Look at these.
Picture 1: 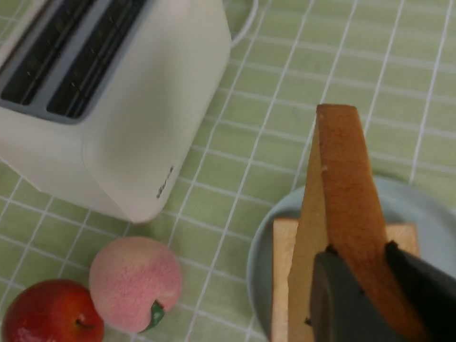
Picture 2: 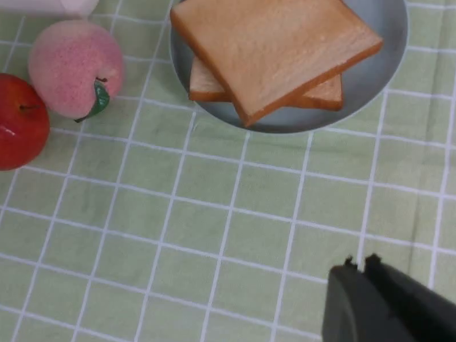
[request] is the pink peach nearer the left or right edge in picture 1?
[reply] left
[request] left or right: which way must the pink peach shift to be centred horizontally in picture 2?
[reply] right
